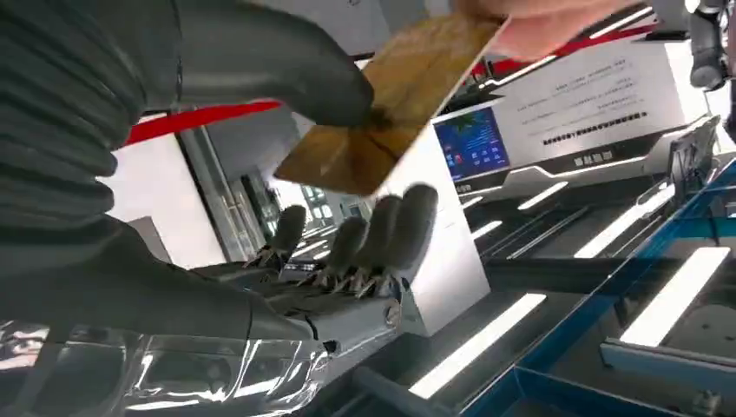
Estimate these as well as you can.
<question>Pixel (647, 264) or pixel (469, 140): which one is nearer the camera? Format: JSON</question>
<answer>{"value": "pixel (647, 264)"}</answer>
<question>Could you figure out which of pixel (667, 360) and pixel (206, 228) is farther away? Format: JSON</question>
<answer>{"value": "pixel (206, 228)"}</answer>
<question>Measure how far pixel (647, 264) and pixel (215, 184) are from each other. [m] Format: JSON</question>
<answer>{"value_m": 3.7}</answer>
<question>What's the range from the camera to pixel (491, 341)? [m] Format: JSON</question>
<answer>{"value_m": 2.9}</answer>
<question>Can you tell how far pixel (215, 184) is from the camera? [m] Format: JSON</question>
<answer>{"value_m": 3.1}</answer>
